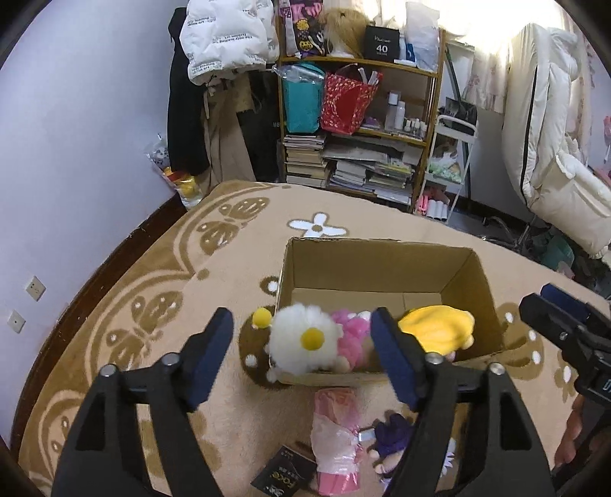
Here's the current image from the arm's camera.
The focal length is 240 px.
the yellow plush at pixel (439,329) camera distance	18.4 centimetres
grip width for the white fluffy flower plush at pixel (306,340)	5.4 centimetres
